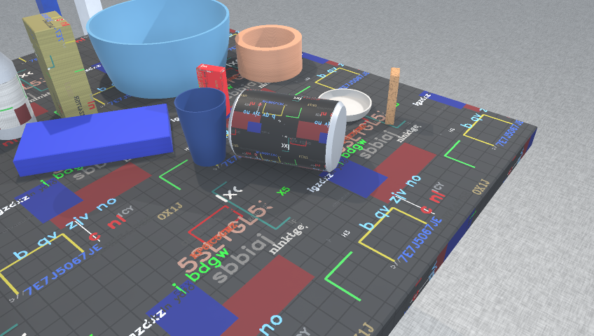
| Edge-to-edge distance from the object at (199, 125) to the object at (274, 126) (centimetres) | 0.7 |
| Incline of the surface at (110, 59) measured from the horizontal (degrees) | 82 |
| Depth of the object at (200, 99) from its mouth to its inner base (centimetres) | 7.0 |
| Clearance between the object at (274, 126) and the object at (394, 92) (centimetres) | 7.2 |
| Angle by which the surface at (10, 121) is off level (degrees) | 90 |
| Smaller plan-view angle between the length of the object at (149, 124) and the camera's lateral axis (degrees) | 15 |
